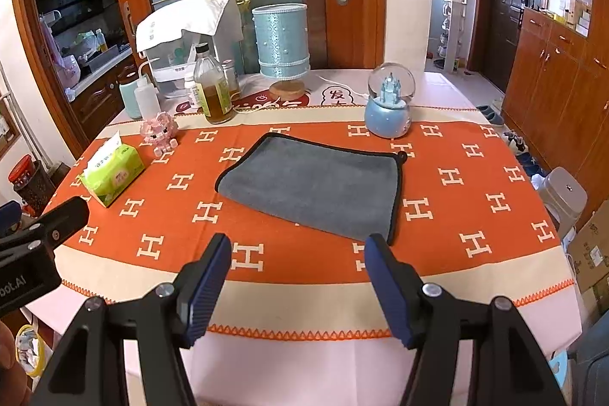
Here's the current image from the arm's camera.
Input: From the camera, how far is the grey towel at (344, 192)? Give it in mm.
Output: 421 mm
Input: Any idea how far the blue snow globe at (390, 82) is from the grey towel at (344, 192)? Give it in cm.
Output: 24.2 cm
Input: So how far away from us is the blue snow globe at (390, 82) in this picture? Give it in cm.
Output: 47.7 cm
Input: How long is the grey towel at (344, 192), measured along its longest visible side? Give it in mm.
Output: 297 mm
